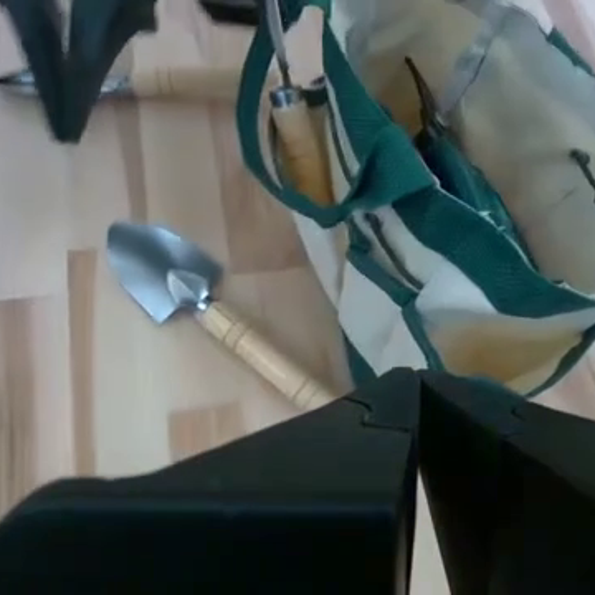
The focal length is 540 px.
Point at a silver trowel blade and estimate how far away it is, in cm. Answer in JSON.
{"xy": [151, 253], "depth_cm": 30.6}
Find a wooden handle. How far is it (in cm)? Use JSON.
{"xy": [223, 323], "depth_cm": 28.7}
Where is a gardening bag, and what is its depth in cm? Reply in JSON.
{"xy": [542, 212], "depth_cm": 27.6}
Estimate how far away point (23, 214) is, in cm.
30.1
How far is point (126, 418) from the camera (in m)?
0.27
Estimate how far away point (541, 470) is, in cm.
5.2
